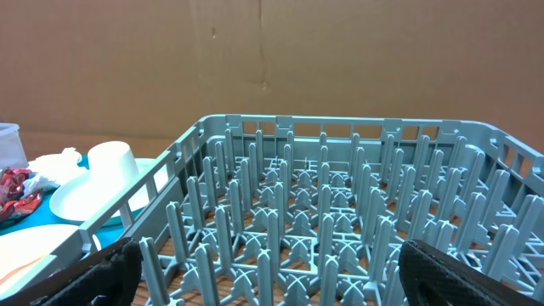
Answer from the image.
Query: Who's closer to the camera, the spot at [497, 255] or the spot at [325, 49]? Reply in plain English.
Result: The closer one is the spot at [497, 255].
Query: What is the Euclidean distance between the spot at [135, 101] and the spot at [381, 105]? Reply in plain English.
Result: Best guess: 22.4 inches.
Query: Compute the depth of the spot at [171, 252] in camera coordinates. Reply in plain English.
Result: I'd estimate 13.2 inches.
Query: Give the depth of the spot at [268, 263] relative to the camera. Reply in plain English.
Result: Maybe 8.4 inches.
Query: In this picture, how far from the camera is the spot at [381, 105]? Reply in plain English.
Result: Somewhere near 22.1 inches.
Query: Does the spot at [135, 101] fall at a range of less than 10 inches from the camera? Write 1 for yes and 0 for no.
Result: 0
